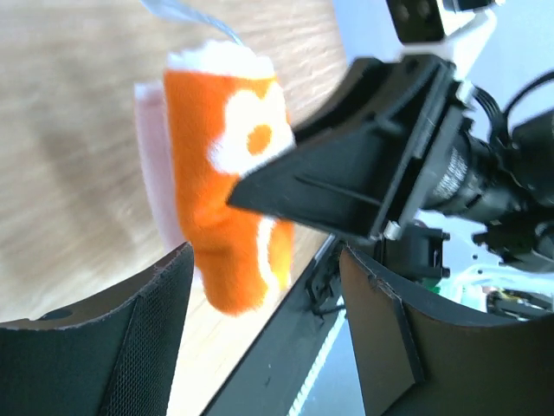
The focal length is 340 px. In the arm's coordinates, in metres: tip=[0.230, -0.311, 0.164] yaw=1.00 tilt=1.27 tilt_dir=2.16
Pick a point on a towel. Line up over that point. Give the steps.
Towel: pixel (226, 120)
Going straight down, the gripper lands at: (233, 253)
Gap right in the image ≈ -0.025 m
Gap up in the image ≈ 0.053 m
Image right, in the arm's axes = (cos(yaw), sin(yaw)) = (cos(1.00), sin(1.00)) = (0.540, 0.841)
Image up, in the arm's axes = (-sin(yaw), cos(yaw)) = (-0.841, 0.540)
Move = gap right · image right + gap up · image up = -0.025 · (0.540, 0.841) + 0.053 · (-0.841, 0.540) = (-0.058, 0.008) m
Target = tip + move = (0.230, -0.311) + (-0.058, 0.008) = (0.172, -0.303) m
Distance to move = √((-0.058)² + 0.008²) = 0.059 m
Lined up before the move (within 0.02 m)? 0.059 ≥ 0.02, so no
